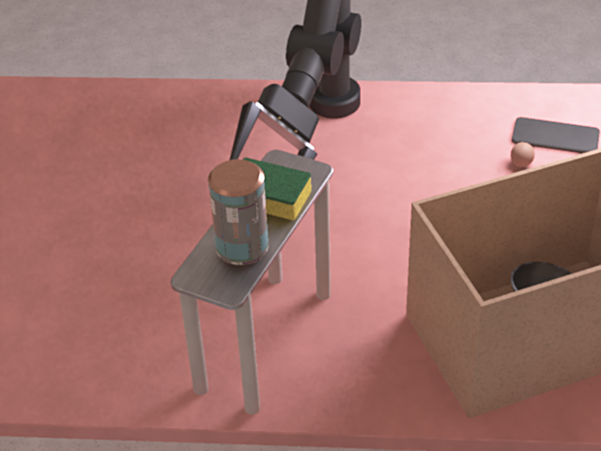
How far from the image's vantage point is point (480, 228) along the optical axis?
160.7cm

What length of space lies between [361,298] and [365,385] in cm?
16.2

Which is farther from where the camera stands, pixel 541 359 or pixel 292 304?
pixel 292 304

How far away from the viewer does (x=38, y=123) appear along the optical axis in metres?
2.03

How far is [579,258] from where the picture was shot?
5.697 feet

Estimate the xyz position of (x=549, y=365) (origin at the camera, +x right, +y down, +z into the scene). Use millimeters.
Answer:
(328, 185, 1534)

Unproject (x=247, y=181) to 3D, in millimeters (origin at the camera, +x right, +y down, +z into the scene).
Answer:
(-62, -51, 1368)

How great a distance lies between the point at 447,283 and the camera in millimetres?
1484

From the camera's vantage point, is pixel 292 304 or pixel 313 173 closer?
pixel 313 173

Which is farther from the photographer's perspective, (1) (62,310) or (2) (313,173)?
(1) (62,310)

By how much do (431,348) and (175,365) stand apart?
1.174ft

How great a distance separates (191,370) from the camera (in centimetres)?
155.8

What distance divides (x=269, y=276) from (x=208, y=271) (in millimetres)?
304

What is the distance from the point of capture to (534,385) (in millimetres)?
1552

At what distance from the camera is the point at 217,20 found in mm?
3618

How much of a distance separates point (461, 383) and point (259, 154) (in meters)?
0.60

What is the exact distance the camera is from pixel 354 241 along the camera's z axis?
1.79 meters
